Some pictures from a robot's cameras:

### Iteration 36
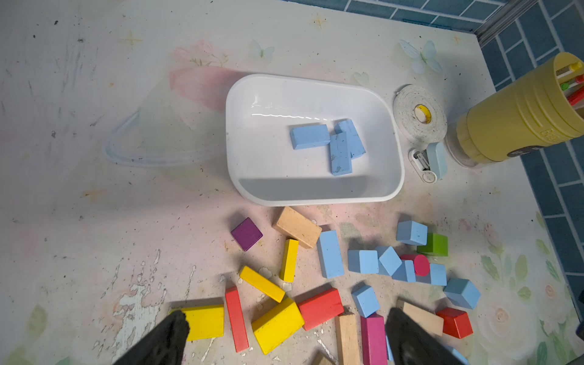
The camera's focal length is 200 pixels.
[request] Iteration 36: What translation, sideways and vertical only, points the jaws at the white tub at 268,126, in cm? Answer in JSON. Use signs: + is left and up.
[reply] {"left_cm": 2.7, "up_cm": 3.2}

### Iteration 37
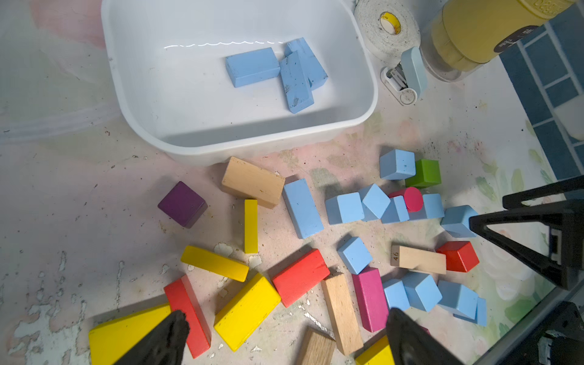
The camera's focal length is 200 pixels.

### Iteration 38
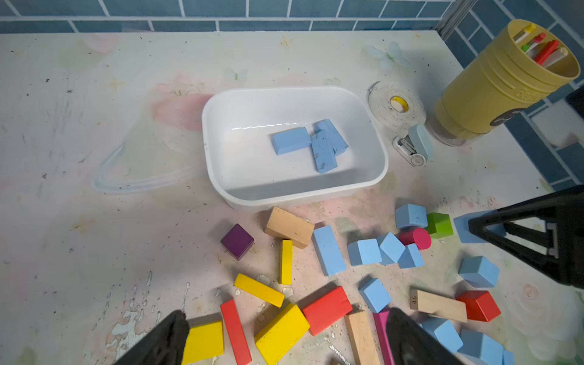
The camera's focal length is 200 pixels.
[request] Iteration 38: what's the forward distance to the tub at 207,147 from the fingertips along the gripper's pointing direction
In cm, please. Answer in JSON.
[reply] {"estimate_cm": 18.1}
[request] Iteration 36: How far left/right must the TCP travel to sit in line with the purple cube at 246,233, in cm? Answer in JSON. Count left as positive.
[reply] {"left_cm": 4.8}
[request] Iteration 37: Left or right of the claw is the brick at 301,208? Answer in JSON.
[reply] {"estimate": "right"}
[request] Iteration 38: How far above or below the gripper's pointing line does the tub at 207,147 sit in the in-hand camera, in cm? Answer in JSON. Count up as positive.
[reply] {"up_cm": 2.4}
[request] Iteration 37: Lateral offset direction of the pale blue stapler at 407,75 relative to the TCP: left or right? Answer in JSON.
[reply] {"estimate": "right"}
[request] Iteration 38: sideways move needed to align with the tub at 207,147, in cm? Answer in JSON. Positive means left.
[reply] {"left_cm": 9.4}
